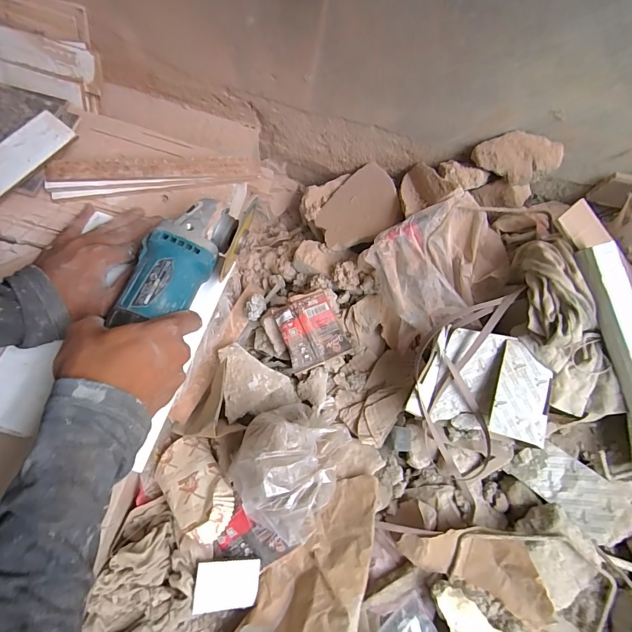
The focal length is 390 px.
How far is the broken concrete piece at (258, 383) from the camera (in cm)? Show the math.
Edges: (224, 413), (295, 390)
Physical size ≈ 11.2 cm
Apparent size = √((295 − 224)² + (413 − 390)²) = 75 px
Distance = focal length × physical size / apparent size = 390 × 11.2 / 75 = 58.2 cm
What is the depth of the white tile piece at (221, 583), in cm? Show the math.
Edges: (194, 587), (258, 587)
Physical size ≈ 7.7 cm
Apparent size = 258 − 194 = 64 px
Distance = focal length × physical size / apparent size = 390 × 7.7 / 64 = 46.9 cm
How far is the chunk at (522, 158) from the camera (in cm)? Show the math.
Edges: (474, 147), (559, 167)
Physical size ≈ 12.3 cm
Apparent size = √((559 − 474)² + (167 − 147)²) = 87 px
Distance = focal length × physical size / apparent size = 390 × 12.3 / 87 = 55.1 cm
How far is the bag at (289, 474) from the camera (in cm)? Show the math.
Edges: (314, 415), (254, 522)
Physical size ≈ 15.0 cm
Apparent size = √((314 − 254)² + (522 − 415)²) = 123 px
Distance = focal length × physical size / apparent size = 390 × 15.0 / 123 = 47.6 cm
